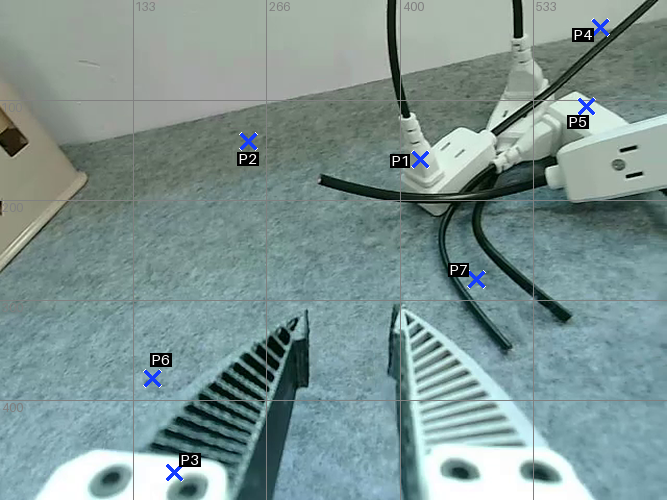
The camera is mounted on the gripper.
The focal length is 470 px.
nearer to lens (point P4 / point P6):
point P6
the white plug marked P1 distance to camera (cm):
25
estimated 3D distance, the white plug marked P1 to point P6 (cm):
18
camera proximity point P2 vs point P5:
point P5
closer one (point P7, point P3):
point P3
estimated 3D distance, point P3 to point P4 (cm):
41
